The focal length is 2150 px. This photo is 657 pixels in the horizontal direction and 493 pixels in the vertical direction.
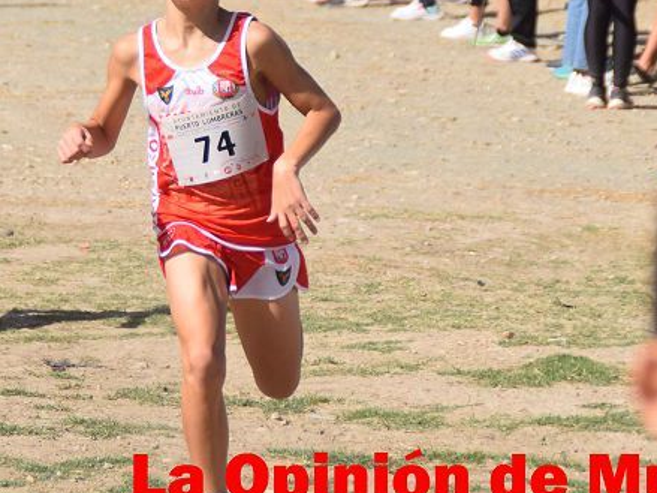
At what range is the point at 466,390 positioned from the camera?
318 inches

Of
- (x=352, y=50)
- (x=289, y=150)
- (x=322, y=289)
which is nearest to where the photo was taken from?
(x=289, y=150)

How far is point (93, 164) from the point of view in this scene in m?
13.1

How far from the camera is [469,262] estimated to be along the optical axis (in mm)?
10431

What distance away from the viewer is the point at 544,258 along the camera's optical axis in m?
10.5

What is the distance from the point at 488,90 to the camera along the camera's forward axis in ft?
49.8

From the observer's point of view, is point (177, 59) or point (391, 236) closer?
point (177, 59)

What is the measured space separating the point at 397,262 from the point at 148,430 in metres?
3.11

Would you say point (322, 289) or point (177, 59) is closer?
point (177, 59)

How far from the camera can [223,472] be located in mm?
6119

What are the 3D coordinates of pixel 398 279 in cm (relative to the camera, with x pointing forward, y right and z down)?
(1010, 33, 15)

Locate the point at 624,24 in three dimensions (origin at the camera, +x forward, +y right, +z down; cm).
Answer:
(1392, 190, -143)

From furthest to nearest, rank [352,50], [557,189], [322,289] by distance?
[352,50] → [557,189] → [322,289]

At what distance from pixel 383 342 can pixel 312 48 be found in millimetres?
8117

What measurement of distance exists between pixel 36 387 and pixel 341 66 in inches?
326

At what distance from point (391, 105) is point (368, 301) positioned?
5.20m

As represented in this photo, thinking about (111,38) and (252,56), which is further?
(111,38)

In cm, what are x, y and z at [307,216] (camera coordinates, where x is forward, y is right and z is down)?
(605, -6, -8)

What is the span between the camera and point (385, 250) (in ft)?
35.1

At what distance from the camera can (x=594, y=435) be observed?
745 cm

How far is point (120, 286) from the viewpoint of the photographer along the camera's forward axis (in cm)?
999

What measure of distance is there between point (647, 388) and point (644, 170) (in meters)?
10.7

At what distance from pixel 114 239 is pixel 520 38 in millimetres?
6078
